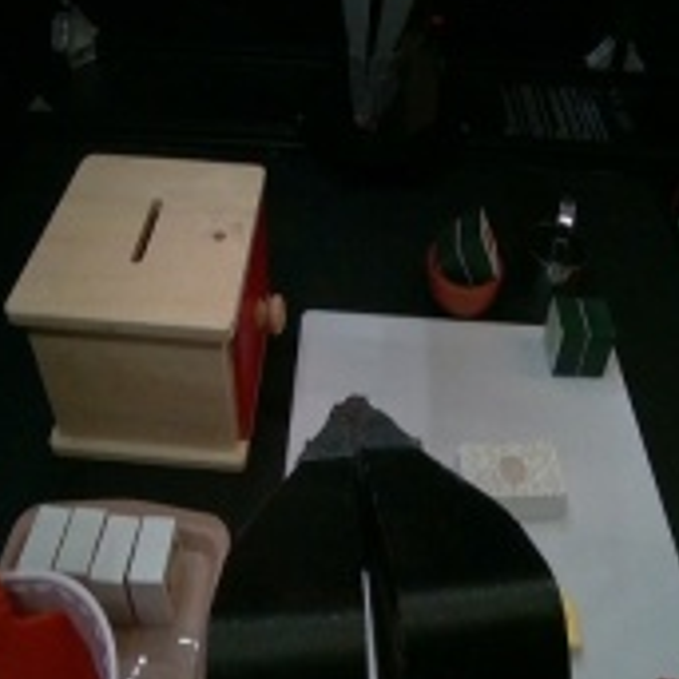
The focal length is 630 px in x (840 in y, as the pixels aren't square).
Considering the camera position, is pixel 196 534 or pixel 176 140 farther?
pixel 176 140

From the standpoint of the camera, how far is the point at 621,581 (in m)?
0.404

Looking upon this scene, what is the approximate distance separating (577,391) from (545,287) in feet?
0.330

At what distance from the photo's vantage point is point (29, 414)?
472 mm

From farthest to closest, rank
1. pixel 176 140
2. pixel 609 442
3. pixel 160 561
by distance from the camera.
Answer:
pixel 176 140
pixel 609 442
pixel 160 561

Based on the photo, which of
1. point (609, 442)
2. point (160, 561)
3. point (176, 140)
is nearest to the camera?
point (160, 561)

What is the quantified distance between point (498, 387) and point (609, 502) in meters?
0.105

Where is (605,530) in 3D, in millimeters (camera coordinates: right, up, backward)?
(183, -98, -426)

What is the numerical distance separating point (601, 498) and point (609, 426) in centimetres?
5.4

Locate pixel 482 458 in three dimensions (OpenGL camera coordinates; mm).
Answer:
(99, -62, -431)

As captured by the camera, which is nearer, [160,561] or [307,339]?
[160,561]

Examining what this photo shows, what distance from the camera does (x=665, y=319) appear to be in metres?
0.554

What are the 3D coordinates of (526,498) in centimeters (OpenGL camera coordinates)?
(12.6, -8.1, -42.2)

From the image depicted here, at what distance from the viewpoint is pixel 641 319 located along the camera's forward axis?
0.553 metres

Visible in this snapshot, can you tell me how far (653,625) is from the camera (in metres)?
0.386

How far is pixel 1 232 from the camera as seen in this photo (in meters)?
0.597

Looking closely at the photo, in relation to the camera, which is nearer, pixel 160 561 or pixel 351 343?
pixel 160 561

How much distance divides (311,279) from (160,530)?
258 mm

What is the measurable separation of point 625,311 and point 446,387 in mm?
190

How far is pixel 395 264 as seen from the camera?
0.584 meters

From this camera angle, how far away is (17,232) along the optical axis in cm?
59.7

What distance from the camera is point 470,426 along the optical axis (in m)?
0.474

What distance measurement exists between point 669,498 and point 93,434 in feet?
1.362
